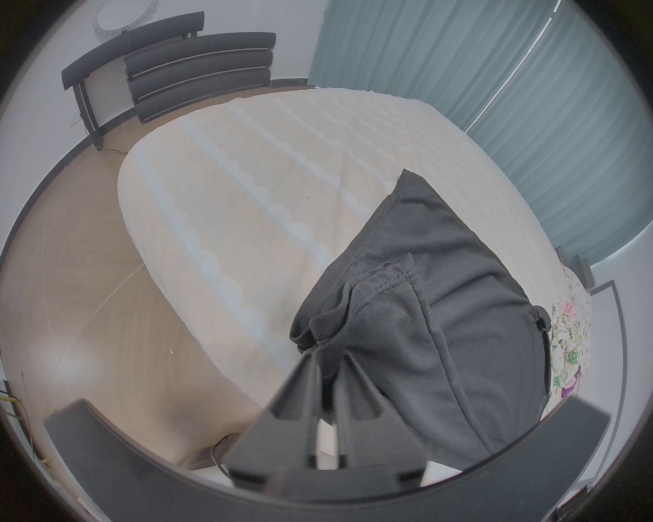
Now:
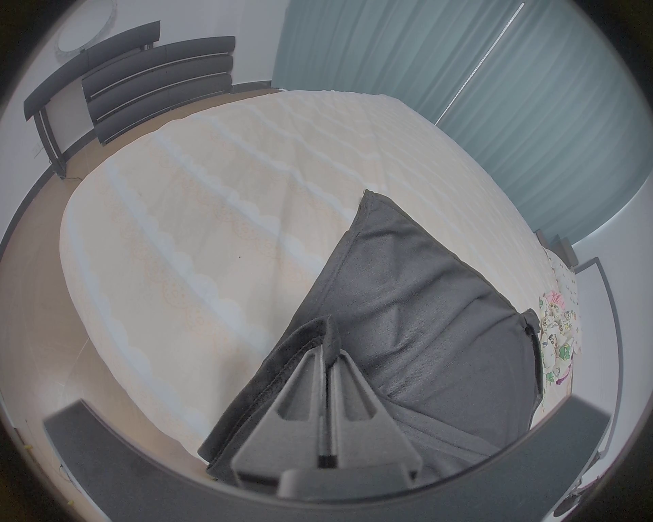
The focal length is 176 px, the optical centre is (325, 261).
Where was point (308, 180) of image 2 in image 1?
[358, 157]
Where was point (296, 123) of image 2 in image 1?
[344, 114]
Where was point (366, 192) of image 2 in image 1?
[404, 170]
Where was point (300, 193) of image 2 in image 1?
[352, 164]
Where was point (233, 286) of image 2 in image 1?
[303, 215]
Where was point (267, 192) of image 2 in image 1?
[327, 159]
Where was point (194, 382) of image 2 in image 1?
[260, 281]
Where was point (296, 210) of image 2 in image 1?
[350, 175]
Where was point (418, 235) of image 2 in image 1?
[445, 210]
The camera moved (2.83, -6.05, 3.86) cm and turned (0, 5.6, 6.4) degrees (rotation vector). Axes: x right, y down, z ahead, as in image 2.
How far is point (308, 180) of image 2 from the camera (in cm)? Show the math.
In image 1: (358, 157)
Lens distortion: too large to triangulate
Depth: about 20.3 cm
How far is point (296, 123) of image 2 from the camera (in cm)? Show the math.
In image 1: (344, 114)
Lens distortion: too large to triangulate
Depth: about 26.5 cm
